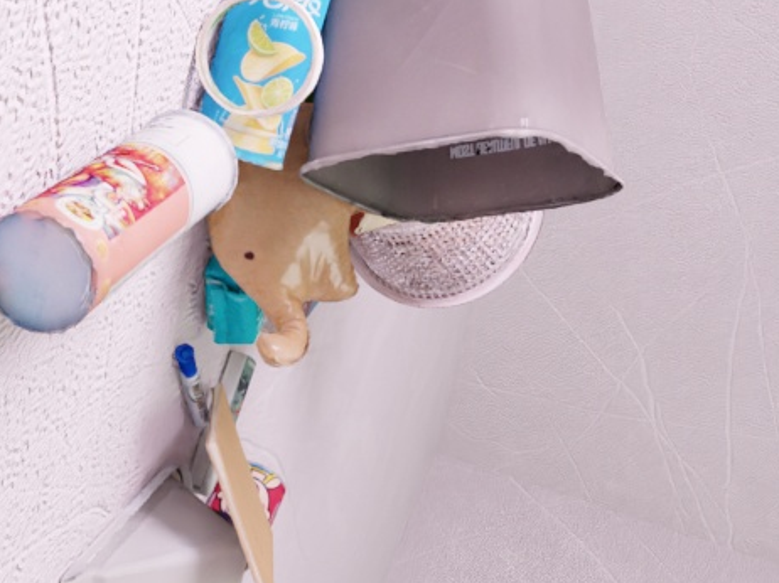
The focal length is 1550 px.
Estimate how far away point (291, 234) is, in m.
1.15
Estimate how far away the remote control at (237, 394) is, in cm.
142.4
